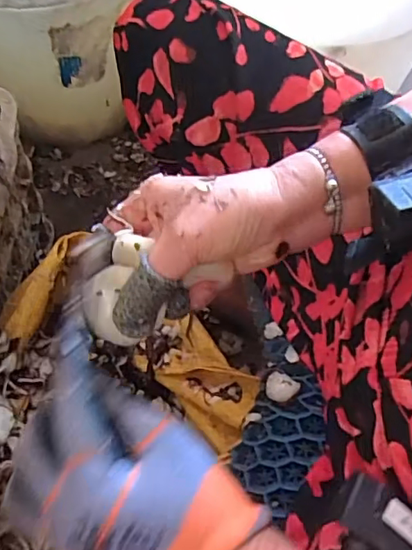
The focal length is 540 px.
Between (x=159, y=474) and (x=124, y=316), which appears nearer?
(x=159, y=474)

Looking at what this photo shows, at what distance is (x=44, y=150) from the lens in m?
0.917

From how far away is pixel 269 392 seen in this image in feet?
1.424

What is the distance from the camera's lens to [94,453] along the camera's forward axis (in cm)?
26.1

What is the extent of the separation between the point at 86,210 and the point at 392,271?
24.35 inches

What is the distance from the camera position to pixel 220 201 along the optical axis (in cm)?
29.1

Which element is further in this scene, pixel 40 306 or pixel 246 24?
pixel 40 306

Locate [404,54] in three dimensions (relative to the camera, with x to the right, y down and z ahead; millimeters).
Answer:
(239, -266, 644)

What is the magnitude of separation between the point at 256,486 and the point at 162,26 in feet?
1.262

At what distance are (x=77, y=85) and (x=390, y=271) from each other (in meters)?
0.600

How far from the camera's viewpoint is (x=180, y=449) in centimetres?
27.3

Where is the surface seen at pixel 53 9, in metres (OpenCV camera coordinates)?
(-0.192, -0.335, 0.649)

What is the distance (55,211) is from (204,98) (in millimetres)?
493

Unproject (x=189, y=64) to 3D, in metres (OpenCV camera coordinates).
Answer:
(-0.015, -0.181, 0.452)

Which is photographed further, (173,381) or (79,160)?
(79,160)

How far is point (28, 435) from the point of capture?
0.920ft

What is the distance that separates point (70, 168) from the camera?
0.891 m

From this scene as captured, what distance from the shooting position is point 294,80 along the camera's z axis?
427mm

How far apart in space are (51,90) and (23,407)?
48.6cm

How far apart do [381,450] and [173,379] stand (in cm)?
27.1

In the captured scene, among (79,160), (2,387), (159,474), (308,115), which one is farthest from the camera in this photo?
(79,160)

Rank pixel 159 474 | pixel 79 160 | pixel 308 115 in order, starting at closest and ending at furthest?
pixel 159 474 → pixel 308 115 → pixel 79 160

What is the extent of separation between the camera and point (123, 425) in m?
0.282
